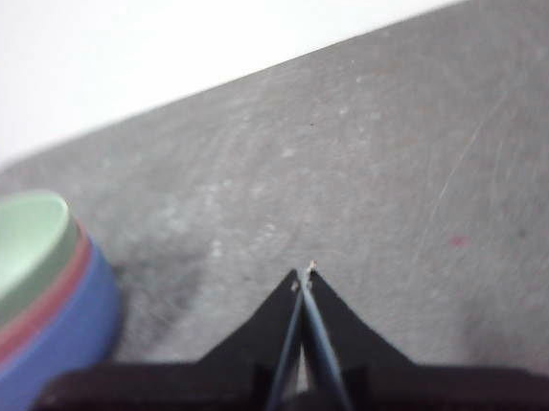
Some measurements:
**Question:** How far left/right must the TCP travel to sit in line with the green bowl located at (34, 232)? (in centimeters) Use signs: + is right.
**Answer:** -21.0

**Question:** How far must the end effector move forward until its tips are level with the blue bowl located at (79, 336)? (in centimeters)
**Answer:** 11.1

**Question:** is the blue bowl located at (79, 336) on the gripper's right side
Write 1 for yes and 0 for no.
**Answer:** 0

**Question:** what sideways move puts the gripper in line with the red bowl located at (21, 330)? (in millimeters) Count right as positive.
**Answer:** -159

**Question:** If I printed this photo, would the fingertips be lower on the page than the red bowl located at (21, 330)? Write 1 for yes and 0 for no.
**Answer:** 0

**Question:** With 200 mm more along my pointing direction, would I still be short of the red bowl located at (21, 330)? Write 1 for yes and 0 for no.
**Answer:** 0

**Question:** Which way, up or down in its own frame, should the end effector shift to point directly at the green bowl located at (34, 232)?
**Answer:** down

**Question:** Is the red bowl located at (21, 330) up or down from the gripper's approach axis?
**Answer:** down

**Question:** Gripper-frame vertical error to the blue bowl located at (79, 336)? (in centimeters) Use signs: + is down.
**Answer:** 11.1

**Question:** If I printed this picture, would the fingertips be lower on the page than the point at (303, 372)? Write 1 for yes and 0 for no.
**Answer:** 0

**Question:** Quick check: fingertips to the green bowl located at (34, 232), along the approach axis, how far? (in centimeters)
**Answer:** 19.2

